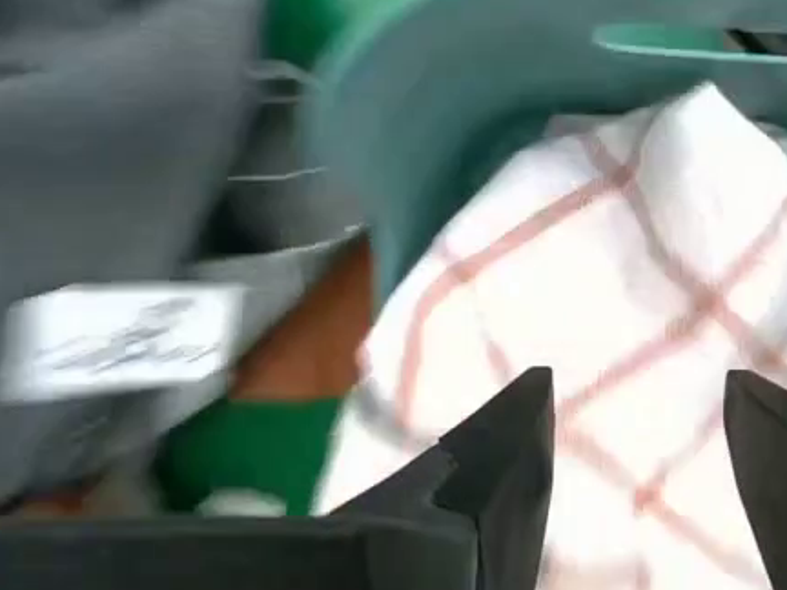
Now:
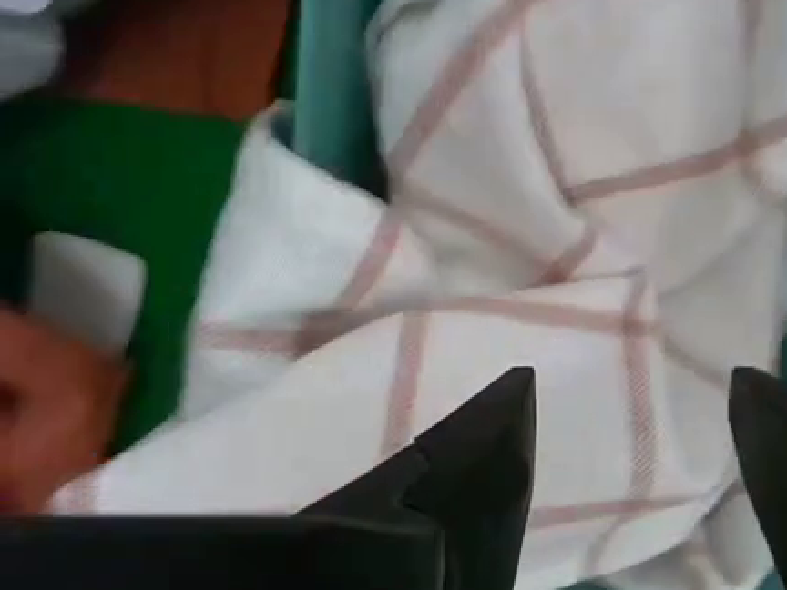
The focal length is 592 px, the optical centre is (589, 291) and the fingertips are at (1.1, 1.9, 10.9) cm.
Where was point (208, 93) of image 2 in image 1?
[320, 381]
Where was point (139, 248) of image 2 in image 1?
[278, 489]
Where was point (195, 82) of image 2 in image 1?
[312, 374]
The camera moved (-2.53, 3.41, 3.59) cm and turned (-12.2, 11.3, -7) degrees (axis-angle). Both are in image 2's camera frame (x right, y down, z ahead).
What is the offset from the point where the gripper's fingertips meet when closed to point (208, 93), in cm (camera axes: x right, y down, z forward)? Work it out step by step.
Match in image 1: (320, 381)
Lens distortion: small
With the camera's turn undone = (320, 381) rotated by (12.2, -11.3, 7) degrees = (162, 212)
Shift in y = 212 - 93 = 119 px
Pixels from centre = 212 - 291 = -79 px
Depth = (focal length × move down - pixels from centre × move ahead) / shift = (592 × 3.41 - (-79) × 3.59) / 119 = (2018.72 - (-283.61)) / 119 = 2302.33 / 119 = 19.3 cm
Right of the camera ≈ -12.6 cm
Down from the camera ≈ -6.5 cm
Offset = (right, down, depth) - fingertips = (-12.6, -6.5, 19.3) - (1.1, 1.9, 10.9) = (-13.7, -8.4, 8.4) cm
Is that point where the fingertips would close? no
